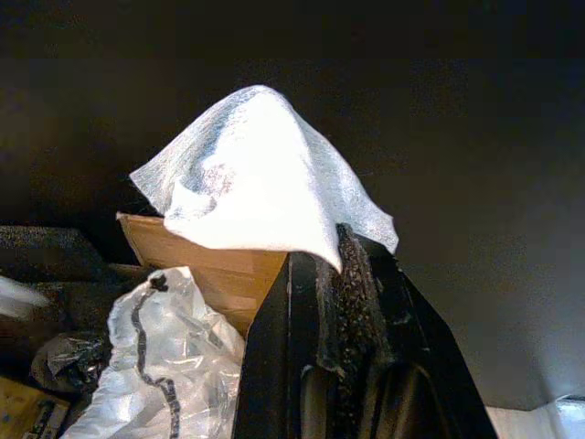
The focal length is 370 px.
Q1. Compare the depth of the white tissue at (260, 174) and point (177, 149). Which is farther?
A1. point (177, 149)

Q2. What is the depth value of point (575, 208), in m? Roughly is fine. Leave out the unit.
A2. 0.28

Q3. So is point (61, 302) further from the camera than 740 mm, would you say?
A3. no

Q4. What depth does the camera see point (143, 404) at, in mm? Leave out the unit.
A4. 315

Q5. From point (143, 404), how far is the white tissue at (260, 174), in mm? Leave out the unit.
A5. 302

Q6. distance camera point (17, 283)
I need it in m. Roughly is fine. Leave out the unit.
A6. 0.38

